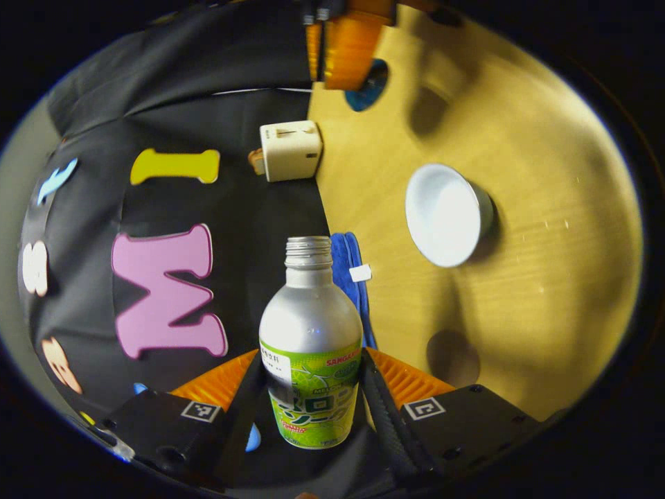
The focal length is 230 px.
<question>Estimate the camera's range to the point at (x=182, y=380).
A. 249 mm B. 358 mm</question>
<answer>B</answer>
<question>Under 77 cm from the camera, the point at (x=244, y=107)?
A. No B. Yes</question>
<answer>B</answer>
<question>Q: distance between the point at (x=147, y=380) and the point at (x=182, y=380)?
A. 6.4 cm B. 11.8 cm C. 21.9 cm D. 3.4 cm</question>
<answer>B</answer>
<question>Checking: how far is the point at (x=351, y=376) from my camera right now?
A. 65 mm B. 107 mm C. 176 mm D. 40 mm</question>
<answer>B</answer>
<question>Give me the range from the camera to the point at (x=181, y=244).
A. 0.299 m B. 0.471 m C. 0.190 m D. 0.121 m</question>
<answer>B</answer>
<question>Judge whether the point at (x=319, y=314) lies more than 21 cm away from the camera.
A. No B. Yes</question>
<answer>A</answer>
